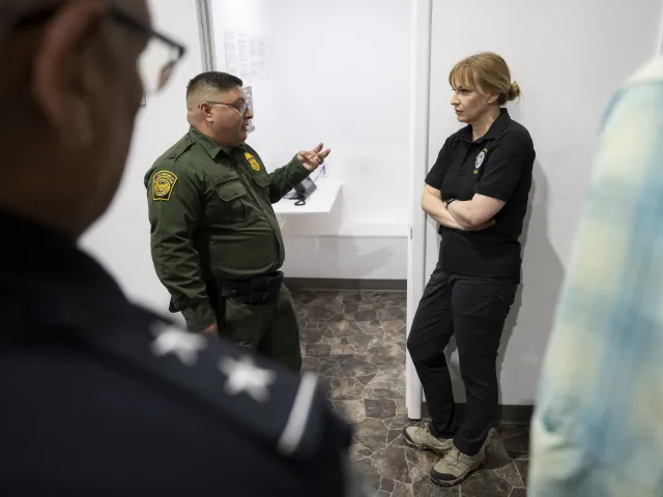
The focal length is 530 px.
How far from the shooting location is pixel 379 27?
355 cm

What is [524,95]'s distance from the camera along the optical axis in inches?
78.0

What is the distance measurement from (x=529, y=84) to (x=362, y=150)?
192 centimetres

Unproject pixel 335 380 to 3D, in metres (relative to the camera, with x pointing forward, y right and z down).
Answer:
(2.88, 0.02, 0.72)

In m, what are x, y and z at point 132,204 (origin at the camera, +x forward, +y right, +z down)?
(2.41, -0.91, -0.20)

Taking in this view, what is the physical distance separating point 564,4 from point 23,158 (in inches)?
79.9

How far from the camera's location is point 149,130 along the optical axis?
238 centimetres

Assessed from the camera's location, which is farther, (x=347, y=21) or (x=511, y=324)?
(x=347, y=21)

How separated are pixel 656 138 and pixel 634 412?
10.1 inches

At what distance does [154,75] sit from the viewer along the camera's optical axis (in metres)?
0.56

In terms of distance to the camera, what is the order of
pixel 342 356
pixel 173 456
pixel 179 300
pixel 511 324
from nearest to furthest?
pixel 173 456 < pixel 179 300 < pixel 511 324 < pixel 342 356

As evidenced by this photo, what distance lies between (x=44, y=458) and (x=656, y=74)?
23.0 inches

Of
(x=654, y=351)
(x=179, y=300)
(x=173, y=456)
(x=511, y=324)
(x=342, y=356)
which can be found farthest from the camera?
(x=342, y=356)

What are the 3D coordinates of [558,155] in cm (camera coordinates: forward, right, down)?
(204, 88, -36)

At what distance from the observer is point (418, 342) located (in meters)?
2.15

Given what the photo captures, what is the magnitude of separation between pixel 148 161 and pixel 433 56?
1332 mm

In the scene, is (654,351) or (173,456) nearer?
(173,456)

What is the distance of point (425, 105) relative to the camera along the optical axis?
6.72 feet

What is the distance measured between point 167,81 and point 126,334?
1.15 feet

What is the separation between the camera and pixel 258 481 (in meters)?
0.31

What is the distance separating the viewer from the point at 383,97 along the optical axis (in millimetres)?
3671

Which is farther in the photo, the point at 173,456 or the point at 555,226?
the point at 555,226

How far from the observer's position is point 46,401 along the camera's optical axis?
0.97 feet
